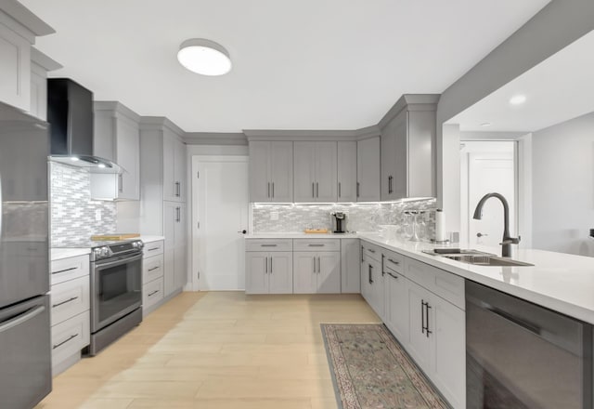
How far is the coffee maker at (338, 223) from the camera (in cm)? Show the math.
Edge pixels: (338, 211), (338, 233)
Physical span ≈ 35.6 cm
Span in pixels = 233 - 211 = 22 px
Focal length ≈ 270 px
Depth = focal length × physical span / span in pixels = 270 × 35.6 / 22 = 436.9 cm
